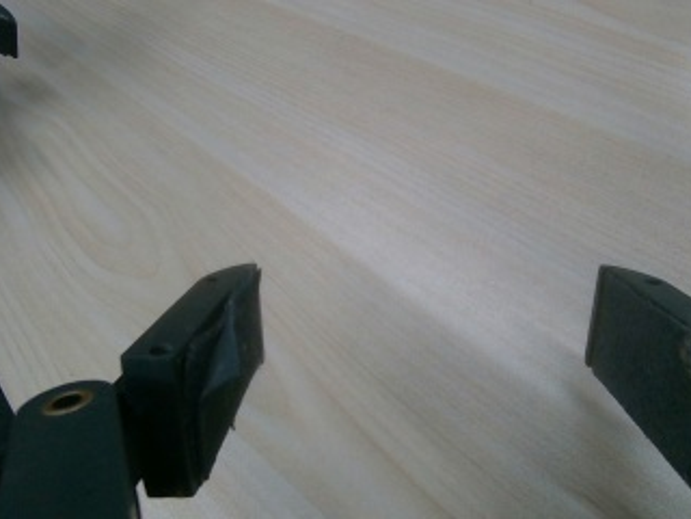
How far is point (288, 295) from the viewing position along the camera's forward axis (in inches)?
6.03

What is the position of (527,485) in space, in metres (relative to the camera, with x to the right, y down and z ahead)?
(0.043, 0.054, 0.108)

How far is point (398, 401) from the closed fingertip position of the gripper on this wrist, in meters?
0.036

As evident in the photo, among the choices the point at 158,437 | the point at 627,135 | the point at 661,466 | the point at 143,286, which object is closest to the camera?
the point at 158,437

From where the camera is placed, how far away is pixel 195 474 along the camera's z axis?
7.2 centimetres

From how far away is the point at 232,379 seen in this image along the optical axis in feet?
0.278

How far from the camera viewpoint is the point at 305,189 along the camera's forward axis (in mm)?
171

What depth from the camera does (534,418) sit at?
0.374ft

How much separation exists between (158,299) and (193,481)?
0.355 feet

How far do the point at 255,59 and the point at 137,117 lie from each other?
0.199ft

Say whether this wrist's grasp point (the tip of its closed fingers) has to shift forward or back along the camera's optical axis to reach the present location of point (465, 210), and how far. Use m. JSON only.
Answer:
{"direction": "forward", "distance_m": 0.035}

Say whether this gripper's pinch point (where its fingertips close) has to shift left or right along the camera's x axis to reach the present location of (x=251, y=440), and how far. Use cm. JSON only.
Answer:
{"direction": "left", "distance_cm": 4.4}

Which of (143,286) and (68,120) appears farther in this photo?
(68,120)

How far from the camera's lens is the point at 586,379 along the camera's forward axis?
114mm

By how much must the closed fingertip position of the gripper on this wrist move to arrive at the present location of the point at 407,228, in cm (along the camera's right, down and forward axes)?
(0.2, -1.7, 3.9)

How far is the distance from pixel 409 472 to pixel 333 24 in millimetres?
184

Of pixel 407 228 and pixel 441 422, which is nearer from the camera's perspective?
pixel 441 422

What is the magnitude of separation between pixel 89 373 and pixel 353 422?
95mm

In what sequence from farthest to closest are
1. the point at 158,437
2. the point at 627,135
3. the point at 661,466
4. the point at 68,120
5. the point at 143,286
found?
the point at 68,120 > the point at 143,286 > the point at 627,135 > the point at 661,466 > the point at 158,437

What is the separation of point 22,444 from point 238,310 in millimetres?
37

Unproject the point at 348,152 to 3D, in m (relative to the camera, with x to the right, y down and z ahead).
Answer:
(0.001, -0.039, 0.172)

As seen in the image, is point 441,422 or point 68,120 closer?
point 441,422

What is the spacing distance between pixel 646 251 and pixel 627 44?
0.082 metres

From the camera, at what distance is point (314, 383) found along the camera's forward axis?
0.137m

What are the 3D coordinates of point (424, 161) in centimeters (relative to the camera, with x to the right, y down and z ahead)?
(2.7, -3.4, 16.0)

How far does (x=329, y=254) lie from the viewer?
15.5 centimetres

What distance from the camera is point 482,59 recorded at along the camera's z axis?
17.3cm
